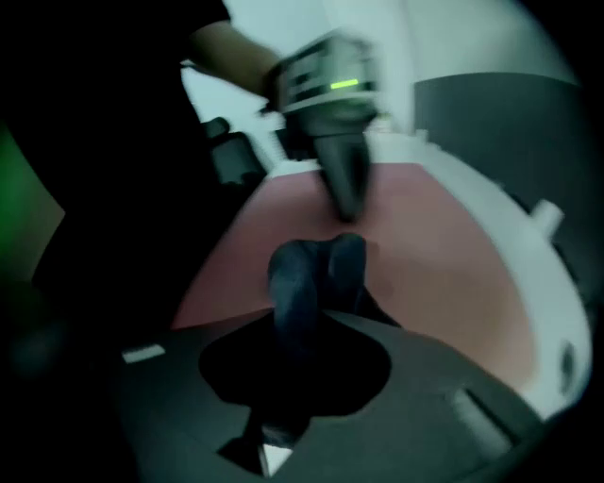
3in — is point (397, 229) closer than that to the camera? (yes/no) No.
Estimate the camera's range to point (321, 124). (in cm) Estimated at 11.7cm.
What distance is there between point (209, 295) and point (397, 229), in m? They're about 0.240m apart.
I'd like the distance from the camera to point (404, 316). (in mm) 87mm from the camera.
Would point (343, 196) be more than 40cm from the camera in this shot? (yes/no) No.
